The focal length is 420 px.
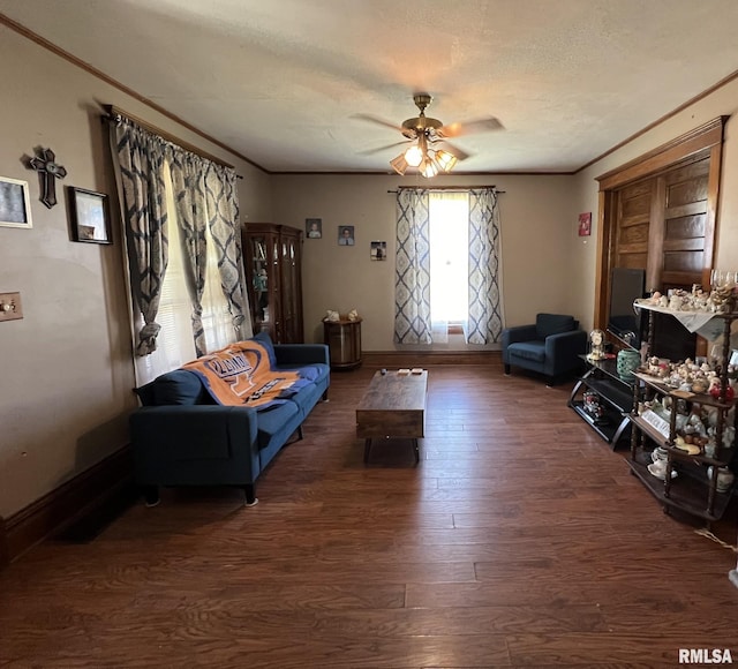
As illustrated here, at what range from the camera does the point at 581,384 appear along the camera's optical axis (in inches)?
167

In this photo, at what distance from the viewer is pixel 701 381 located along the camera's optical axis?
236cm

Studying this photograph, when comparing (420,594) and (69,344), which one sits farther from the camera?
(69,344)

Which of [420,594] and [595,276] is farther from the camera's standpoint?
[595,276]

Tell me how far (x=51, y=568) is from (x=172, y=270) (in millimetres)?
2140

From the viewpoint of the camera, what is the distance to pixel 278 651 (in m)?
1.59

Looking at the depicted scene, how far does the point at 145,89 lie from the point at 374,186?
10.7 ft

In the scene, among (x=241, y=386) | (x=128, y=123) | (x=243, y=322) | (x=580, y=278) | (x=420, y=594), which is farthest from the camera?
(x=580, y=278)

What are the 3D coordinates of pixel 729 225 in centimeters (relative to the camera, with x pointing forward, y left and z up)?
(282, -240, 73)

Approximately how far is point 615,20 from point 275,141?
2.97 meters

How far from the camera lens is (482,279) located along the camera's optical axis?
226 inches

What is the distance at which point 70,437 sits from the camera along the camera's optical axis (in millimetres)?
2451

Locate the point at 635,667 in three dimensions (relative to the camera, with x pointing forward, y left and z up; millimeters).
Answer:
(1501, -946, -1178)

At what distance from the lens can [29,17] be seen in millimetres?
2027

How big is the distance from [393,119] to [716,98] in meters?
2.26

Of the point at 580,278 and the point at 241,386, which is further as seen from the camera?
the point at 580,278

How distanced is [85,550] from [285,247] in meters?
3.61

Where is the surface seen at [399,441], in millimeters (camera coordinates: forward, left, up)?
(3490, -252, -879)

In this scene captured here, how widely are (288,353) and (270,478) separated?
5.55ft

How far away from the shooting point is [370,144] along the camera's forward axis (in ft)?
13.9

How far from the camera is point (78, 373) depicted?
98.0 inches

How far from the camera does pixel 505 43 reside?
7.50ft

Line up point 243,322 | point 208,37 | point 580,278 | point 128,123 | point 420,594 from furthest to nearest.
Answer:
point 580,278, point 243,322, point 128,123, point 208,37, point 420,594
